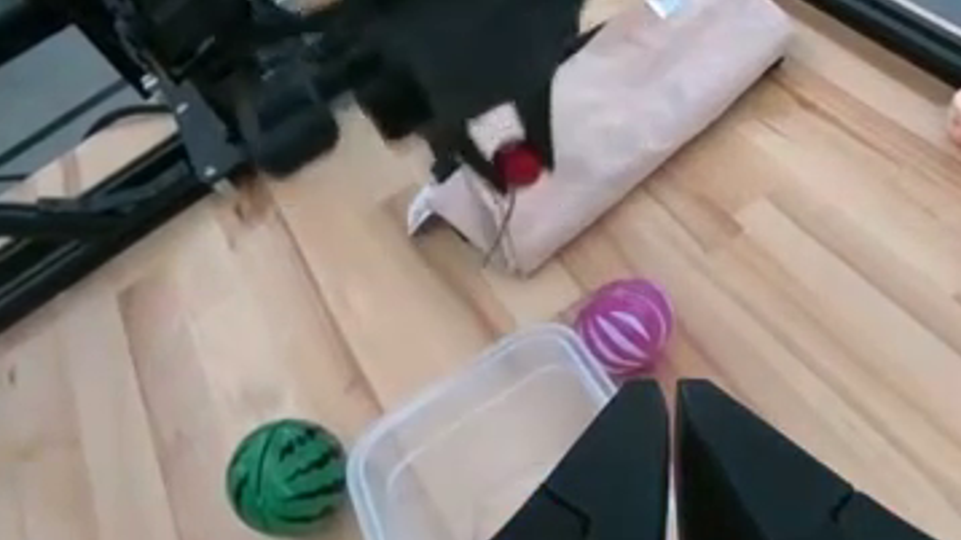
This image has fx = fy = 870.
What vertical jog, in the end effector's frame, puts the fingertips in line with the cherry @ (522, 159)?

3.9 cm down

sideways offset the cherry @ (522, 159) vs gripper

4.6 cm to the left

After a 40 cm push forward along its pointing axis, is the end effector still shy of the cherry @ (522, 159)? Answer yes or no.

No

